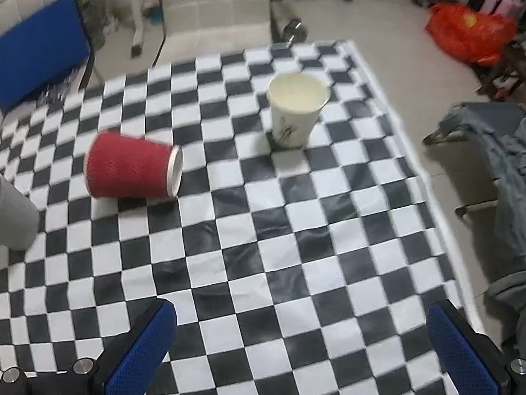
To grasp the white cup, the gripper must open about 71 millimetres.
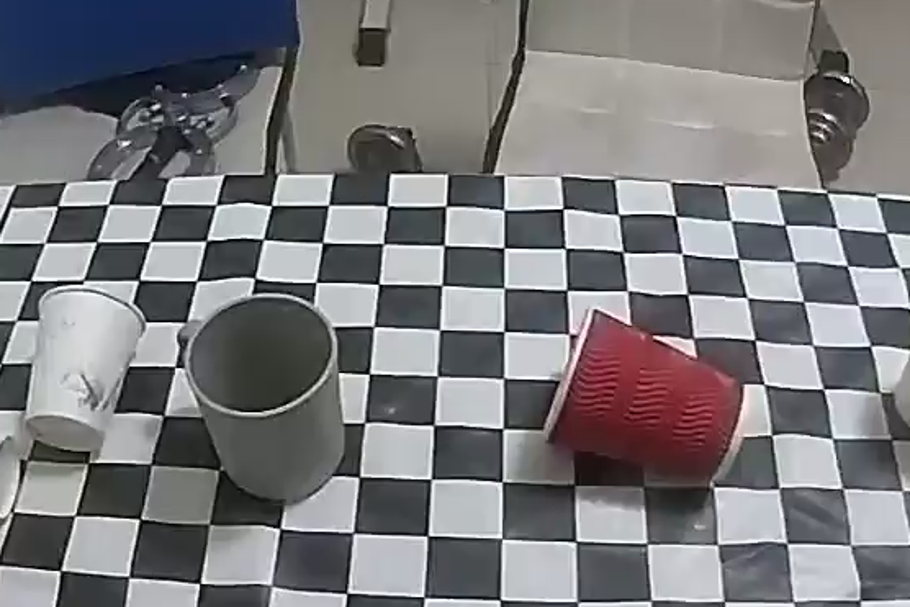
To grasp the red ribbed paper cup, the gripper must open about 77 millimetres.
